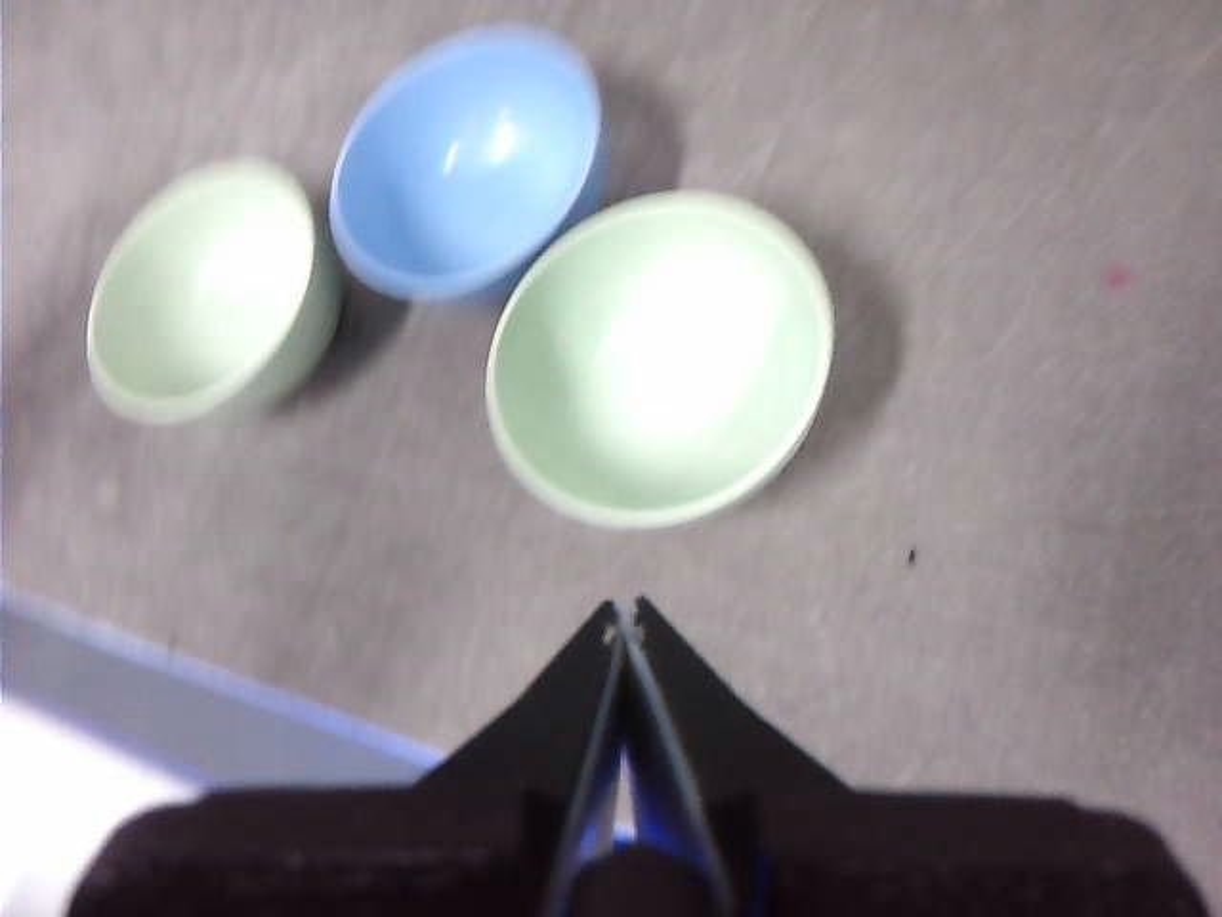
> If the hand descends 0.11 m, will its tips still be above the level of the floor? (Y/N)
Y
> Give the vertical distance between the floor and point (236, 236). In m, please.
0.024
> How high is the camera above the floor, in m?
0.338
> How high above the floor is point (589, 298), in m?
0.024
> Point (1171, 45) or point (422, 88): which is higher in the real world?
point (422, 88)
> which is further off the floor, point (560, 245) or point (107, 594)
point (560, 245)
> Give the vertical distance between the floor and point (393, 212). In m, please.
0.023
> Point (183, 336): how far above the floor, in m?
0.018
